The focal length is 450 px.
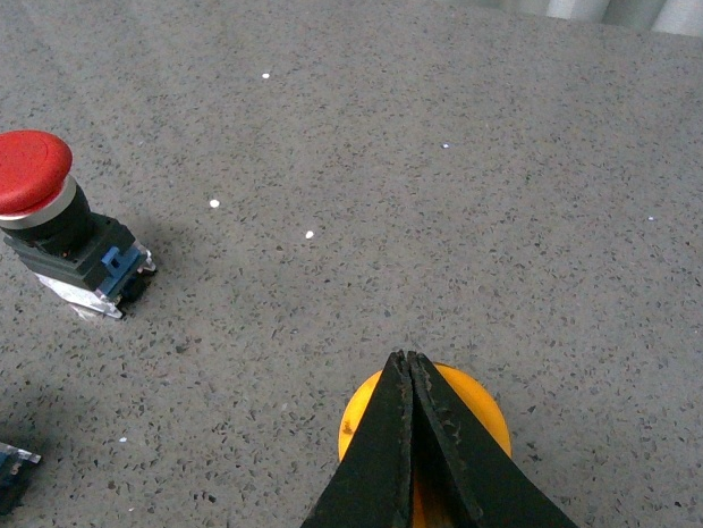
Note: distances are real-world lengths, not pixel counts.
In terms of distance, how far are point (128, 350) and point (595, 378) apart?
0.199 m

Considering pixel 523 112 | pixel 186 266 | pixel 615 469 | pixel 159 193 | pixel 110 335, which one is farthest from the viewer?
pixel 523 112

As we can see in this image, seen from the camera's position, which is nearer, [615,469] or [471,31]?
[615,469]

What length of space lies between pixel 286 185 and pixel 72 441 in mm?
154

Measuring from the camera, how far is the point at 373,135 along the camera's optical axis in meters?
0.271

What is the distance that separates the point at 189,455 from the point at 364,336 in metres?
0.083

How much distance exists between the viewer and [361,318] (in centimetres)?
20.3

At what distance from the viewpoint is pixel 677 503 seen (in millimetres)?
158

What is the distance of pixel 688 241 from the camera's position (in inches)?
8.74

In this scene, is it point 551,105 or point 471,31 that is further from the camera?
point 471,31

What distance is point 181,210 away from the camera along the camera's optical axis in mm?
242

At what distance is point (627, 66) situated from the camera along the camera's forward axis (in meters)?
0.305

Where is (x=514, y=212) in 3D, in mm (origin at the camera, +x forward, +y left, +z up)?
(235, -85, 27)

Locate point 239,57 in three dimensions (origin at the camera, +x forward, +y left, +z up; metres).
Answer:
(0.322, 0.080, 0.148)

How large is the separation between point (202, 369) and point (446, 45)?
275 mm

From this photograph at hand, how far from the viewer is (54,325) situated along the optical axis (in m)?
0.203

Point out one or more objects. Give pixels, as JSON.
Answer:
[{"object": "yellow cap", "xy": [483, 418]}]

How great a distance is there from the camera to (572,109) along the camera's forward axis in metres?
0.280
